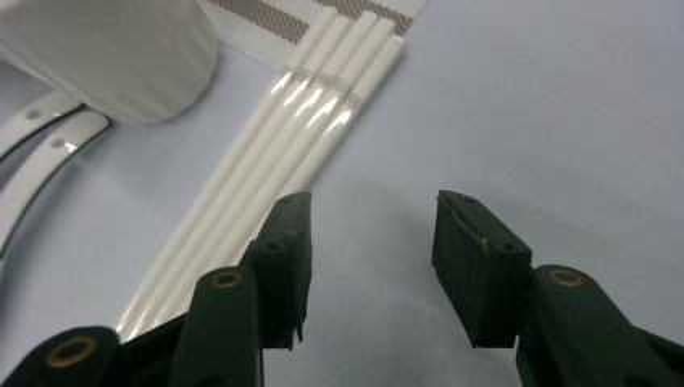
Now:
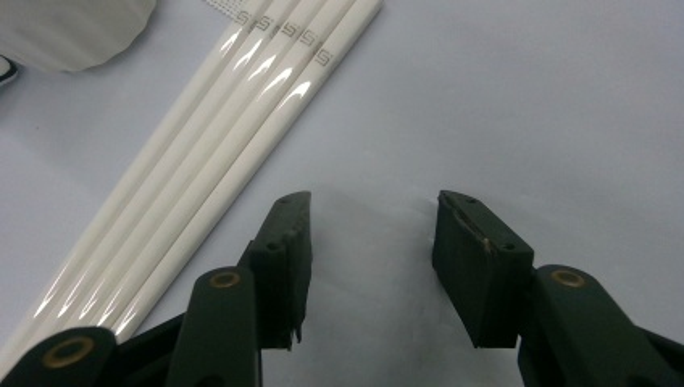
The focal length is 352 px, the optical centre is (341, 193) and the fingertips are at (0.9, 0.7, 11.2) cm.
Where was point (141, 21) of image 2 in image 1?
[205, 80]
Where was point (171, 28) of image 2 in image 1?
[229, 83]
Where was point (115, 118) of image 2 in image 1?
[184, 159]
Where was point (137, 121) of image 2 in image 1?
[202, 161]
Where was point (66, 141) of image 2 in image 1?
[147, 179]
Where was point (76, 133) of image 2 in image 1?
[154, 172]
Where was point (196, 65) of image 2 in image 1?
[248, 112]
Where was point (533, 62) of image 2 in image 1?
[544, 82]
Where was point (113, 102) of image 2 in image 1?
[183, 146]
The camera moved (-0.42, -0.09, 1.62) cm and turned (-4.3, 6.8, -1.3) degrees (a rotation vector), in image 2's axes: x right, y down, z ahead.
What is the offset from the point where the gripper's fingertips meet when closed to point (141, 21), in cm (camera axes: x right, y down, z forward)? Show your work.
Match in image 1: (205, 80)
Lens distortion: small
With the camera's turn undone = (205, 80) rotated by (4.3, -6.8, 1.3) degrees = (153, 39)
Shift in y = 39 - 21 = 18 px
Pixels from centre = 39 - 193 = -154 px
Depth = (focal length * move down - pixels from centre * move ahead) / shift = (352 * (-0.09) - (-154) * 1.62) / 18 = (-31.68 - (-249.48)) / 18 = 217.8 / 18 = 12.1 cm
Right of the camera ≈ -7.0 cm
Down from the camera ≈ -6.0 cm
From the fingertips = (right, down, depth) - fingertips = (-7.0, -6.0, 12.1) - (0.9, 0.7, 11.2) = (-7.9, -6.7, 0.9) cm
Between the fingers? no
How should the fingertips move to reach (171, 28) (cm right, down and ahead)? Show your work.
Match in image 1: (229, 83)
Lens distortion: small
With the camera's turn undone = (229, 83) rotated by (4.3, -6.8, 1.3) degrees = (180, 44)
Shift in y = 44 - 28 = 16 px
Pixels from centre = 44 - 193 = -149 px
Depth = (focal length * move down - pixels from centre * move ahead) / shift = (352 * (-0.09) - (-149) * 1.62) / 16 = (-31.68 - (-241.38)) / 16 = 209.7 / 16 = 13.1 cm
Right of the camera = (x - centre x) * depth / focal length = (171 - 341) * 13.1 / 352 = -6.3 cm
Down from the camera = (y - centre y) * depth / focal length = (28 - 193) * 13.1 / 352 = -6.1 cm
From the fingertips = (right, down, depth) - fingertips = (-6.3, -6.1, 13.1) - (0.9, 0.7, 11.2) = (-7.2, -6.8, 1.9) cm
Between the fingers? no
